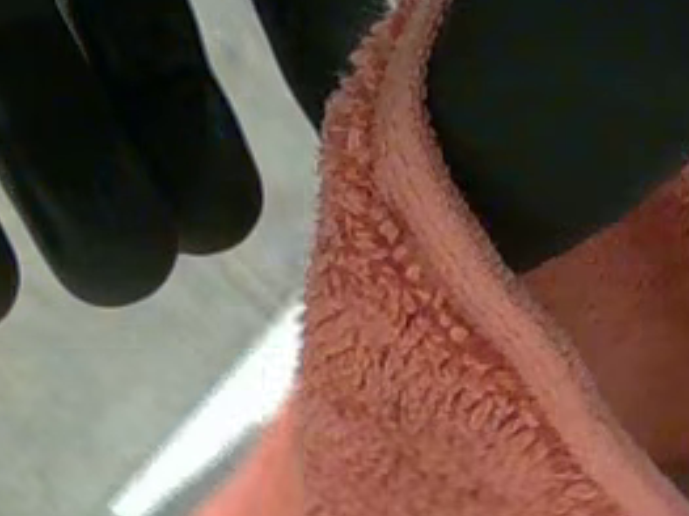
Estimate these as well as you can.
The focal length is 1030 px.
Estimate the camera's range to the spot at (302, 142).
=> 73.1 cm.
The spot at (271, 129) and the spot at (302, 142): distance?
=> 2.5 cm.
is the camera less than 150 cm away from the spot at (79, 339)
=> Yes.
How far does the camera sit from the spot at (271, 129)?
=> 72.0 cm.
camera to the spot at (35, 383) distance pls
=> 65.0 cm.
